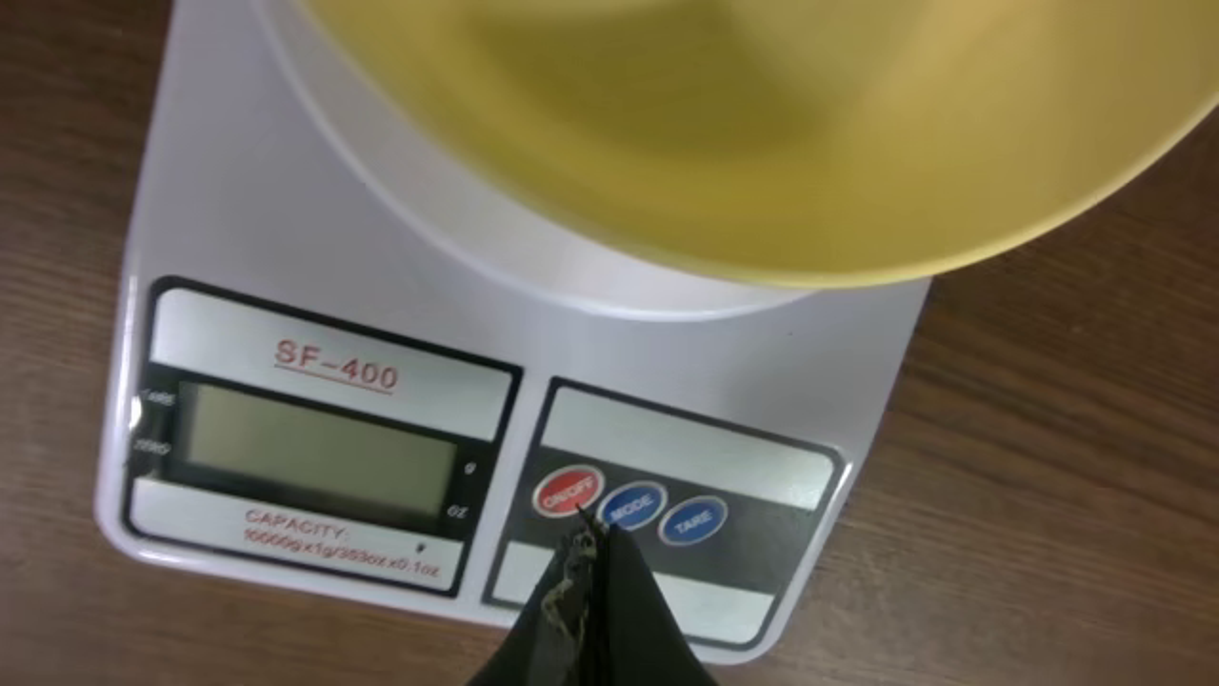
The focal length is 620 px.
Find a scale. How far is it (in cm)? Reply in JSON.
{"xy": [378, 410], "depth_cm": 12.2}
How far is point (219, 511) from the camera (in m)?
0.124
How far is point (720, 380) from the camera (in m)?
0.129
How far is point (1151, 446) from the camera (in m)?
0.177
